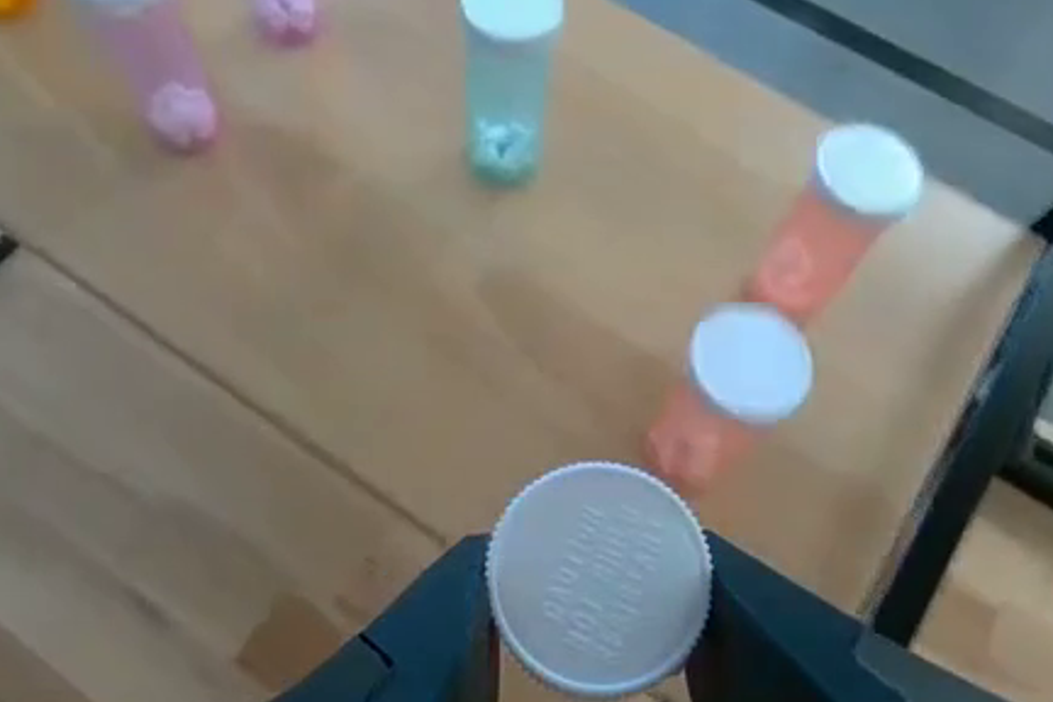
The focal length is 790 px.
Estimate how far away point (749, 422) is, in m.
0.168
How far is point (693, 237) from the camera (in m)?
0.254
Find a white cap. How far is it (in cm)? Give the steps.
Pixel: (598, 554)
Endpoints: (598, 464), (598, 698)
Span in pixels = 698 - 464 = 234 px
Physical span ≈ 2.5 cm
Depth = focal length * physical span / span in pixels = 790 * 2.5 / 234 = 8.4 cm
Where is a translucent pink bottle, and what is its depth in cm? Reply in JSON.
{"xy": [751, 359], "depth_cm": 16.8}
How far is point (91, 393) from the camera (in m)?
0.380
